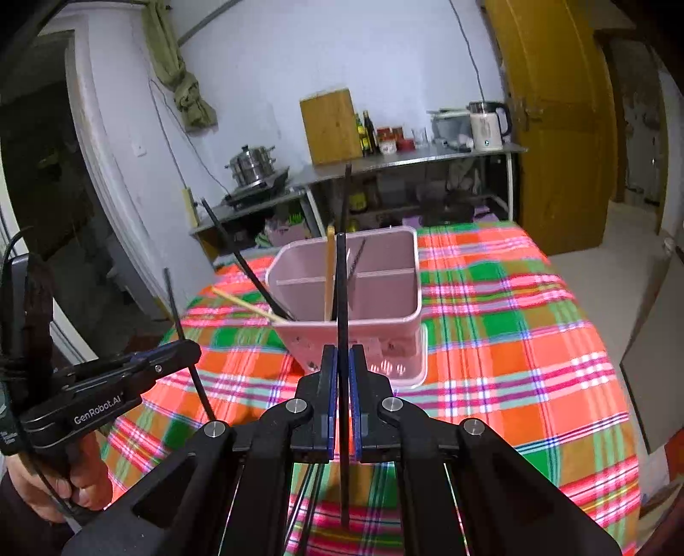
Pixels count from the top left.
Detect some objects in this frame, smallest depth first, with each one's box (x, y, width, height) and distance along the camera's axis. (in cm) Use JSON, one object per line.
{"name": "clear plastic container", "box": [266, 227, 161, 162], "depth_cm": 24.8}
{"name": "white electric kettle", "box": [468, 101, 44, 50], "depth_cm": 89.2}
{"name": "stainless steel pot", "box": [225, 145, 50, 42], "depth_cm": 125.1}
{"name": "metal kitchen table", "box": [288, 143, 239, 78], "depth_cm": 125.4}
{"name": "metal kitchen table", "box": [189, 183, 136, 54], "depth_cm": 133.1}
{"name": "wooden cutting board", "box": [300, 89, 63, 76], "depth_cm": 135.0}

